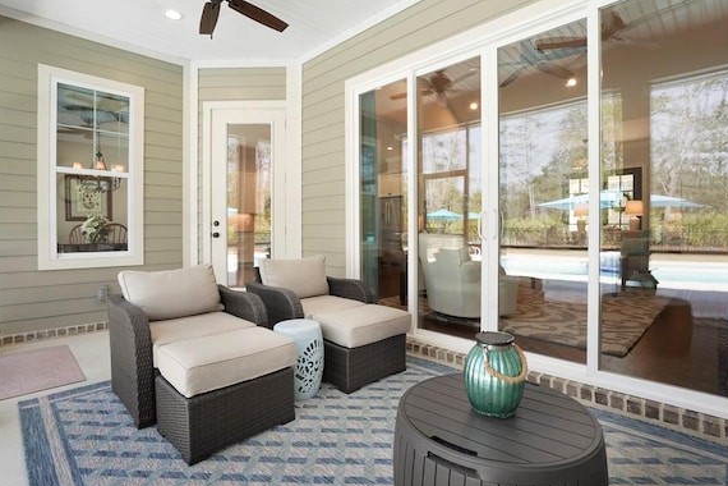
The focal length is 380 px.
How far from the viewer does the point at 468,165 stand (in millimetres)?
3295

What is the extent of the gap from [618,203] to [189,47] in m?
4.64

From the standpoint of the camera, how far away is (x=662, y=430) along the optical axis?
2.16 metres

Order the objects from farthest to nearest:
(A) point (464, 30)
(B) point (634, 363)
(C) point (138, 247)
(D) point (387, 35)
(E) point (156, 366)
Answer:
(C) point (138, 247), (D) point (387, 35), (A) point (464, 30), (B) point (634, 363), (E) point (156, 366)

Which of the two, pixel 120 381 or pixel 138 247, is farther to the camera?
pixel 138 247

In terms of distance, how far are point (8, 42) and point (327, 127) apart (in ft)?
10.2

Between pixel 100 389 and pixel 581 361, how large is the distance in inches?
130

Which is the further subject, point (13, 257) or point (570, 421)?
point (13, 257)

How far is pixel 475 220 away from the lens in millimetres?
3170

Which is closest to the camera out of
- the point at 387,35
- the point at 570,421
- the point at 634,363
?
the point at 570,421

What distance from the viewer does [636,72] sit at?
2865mm

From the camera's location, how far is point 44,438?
81.8 inches

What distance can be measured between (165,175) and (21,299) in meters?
1.86

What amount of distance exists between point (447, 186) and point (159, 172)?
3406mm

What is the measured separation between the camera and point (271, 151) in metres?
4.79

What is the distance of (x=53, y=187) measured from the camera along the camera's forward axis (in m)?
3.88

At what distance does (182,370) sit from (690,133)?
3.38 meters

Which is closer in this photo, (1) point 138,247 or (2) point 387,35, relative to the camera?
(2) point 387,35

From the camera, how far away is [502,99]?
9.63 feet

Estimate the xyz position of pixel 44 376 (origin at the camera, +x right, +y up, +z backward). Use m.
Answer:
(-2.38, -0.99, -2.90)

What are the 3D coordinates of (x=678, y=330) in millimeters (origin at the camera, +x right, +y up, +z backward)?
(2223, -614, -2724)

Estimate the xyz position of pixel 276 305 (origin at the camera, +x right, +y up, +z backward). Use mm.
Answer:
(-671, -473, -2973)

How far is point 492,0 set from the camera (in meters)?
2.86
